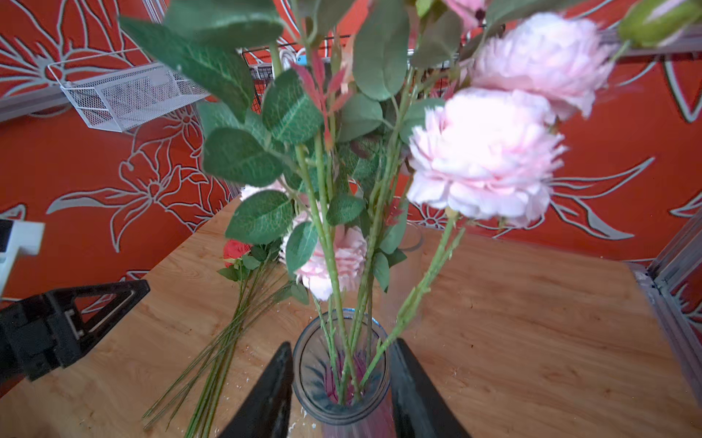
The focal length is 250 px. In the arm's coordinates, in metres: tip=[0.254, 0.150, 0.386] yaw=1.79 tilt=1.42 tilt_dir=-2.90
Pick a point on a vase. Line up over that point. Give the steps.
Vase: pixel (359, 418)
Where the gripper would land: below the picture
Offset right in the picture ≈ -0.008 m
Offset up in the picture ≈ 0.024 m
Picture right, in the arm's axes = (cos(yaw), sin(yaw)) = (cos(1.79), sin(1.79)) = (-0.217, 0.976)
Picture up, in the arm's axes = (-sin(yaw), cos(yaw)) = (-0.976, -0.217)
Move = offset right * picture right + offset up * picture up = -0.008 * (-0.217, 0.976) + 0.024 * (-0.976, -0.217) = (-0.022, -0.013) m
New position = tip + move = (0.254, 0.150) + (-0.022, -0.013) = (0.232, 0.137) m
Distance to move = sqrt((-0.022)^2 + (-0.013)^2) = 0.026 m
Lined up to begin with (within 0.02 m)? 0.026 >= 0.02, so no
